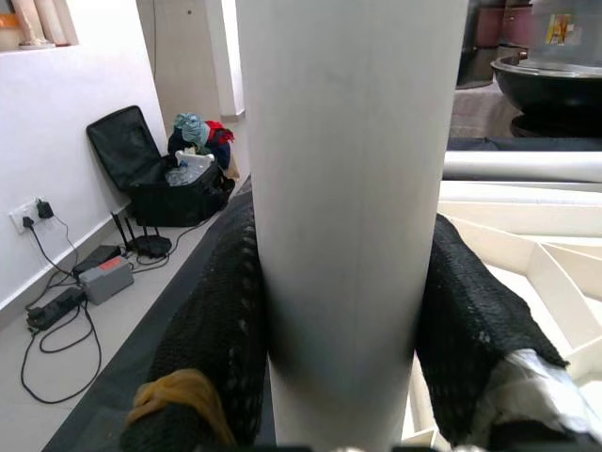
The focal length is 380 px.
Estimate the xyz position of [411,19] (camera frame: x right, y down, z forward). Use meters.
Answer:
(0.015, -0.027, 0.051)

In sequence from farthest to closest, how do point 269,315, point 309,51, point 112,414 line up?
1. point 112,414
2. point 269,315
3. point 309,51

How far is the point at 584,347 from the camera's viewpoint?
0.204 m

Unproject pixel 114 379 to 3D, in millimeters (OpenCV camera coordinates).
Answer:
(-113, 94, 226)

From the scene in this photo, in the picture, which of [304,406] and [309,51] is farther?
[304,406]

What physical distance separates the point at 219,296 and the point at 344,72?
0.041 m

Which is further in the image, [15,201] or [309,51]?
[15,201]

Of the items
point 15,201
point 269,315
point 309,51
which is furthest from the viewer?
point 15,201

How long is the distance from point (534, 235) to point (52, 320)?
1336 mm

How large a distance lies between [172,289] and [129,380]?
0.082m

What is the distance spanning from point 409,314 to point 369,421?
0.028 meters

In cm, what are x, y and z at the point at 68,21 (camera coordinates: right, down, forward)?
(-82.9, -71.3, 133.3)

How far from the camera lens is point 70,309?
1222mm

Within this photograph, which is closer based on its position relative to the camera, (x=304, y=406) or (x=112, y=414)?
(x=304, y=406)

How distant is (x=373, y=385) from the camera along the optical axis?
73 millimetres

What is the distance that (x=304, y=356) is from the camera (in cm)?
7.2

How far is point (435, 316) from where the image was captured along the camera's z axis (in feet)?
0.224

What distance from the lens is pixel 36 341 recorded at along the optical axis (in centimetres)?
113.2

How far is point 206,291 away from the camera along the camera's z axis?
0.067m

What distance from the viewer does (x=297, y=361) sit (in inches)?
2.90

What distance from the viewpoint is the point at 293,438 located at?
8.7cm

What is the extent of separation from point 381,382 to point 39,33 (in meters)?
1.619
